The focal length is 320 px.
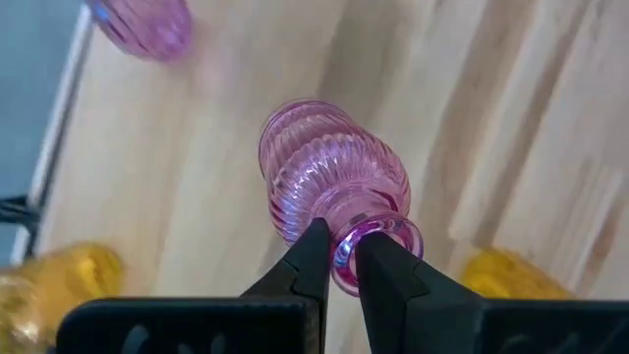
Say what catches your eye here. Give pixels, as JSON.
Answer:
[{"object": "ribbed pink glass vase", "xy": [329, 187]}]

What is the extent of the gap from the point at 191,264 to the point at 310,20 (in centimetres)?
22.6

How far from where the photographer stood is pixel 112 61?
0.863 feet

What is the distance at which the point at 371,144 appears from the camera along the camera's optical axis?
4.77 inches

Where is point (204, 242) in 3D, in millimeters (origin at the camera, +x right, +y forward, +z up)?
(-95, 271, -53)

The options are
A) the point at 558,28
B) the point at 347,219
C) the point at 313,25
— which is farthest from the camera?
the point at 558,28

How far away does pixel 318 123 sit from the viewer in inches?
5.43

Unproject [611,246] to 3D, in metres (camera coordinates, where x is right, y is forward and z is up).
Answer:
(0.281, 0.300, -0.063)

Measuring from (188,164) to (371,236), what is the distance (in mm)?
217

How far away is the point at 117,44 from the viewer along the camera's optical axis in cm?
21.6

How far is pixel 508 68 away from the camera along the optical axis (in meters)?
0.295

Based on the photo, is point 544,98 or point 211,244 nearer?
point 211,244

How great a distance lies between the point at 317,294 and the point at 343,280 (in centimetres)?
3.7

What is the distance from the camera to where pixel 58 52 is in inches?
12.92

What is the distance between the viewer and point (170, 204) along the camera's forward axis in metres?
0.270

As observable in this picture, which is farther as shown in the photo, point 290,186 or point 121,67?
point 121,67

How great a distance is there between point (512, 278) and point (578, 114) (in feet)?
0.556

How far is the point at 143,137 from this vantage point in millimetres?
267
